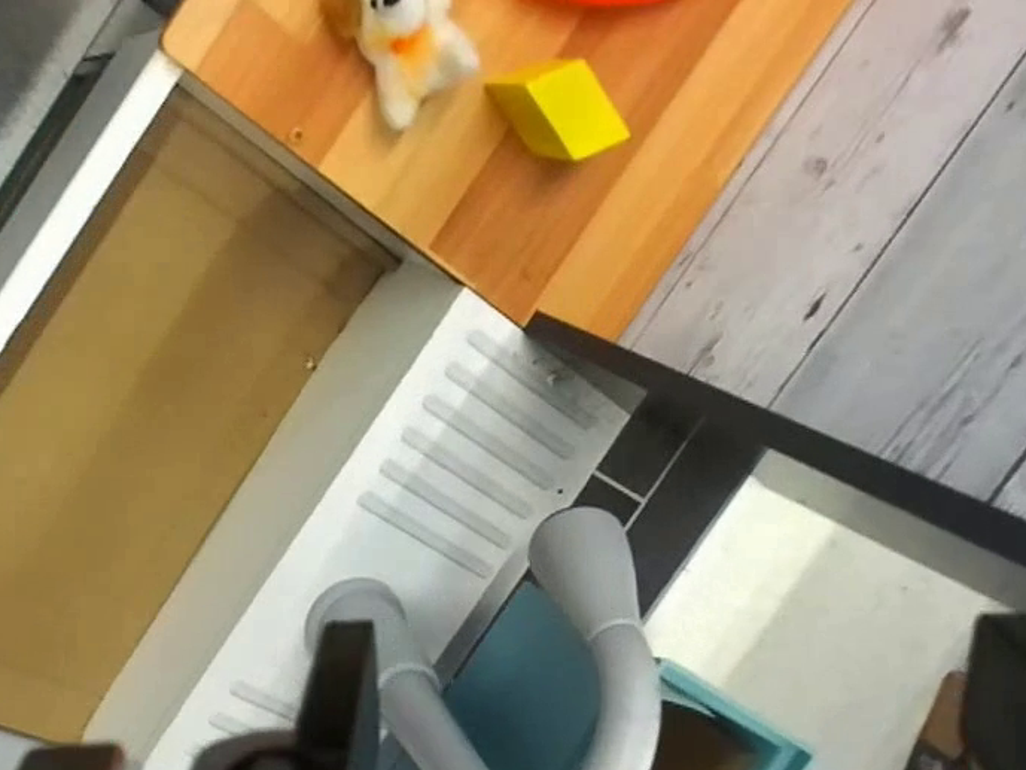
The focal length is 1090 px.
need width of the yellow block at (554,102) The width across the yellow block at (554,102) works out to 0.040m.
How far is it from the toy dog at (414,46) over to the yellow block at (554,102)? The estimated distance from the yellow block at (554,102) to the toy dog at (414,46) is 0.060m.
